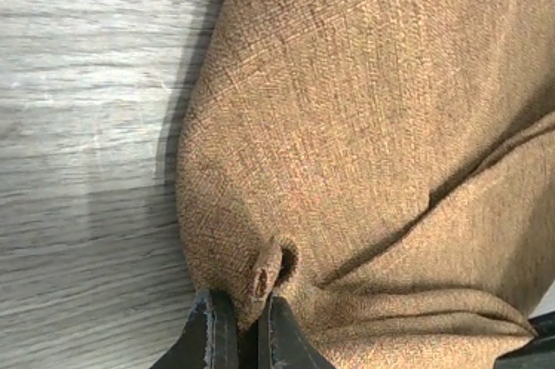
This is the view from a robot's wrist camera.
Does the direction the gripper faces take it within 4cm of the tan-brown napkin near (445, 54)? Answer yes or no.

no

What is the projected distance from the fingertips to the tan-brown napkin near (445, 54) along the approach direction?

8.8cm along the approach axis.

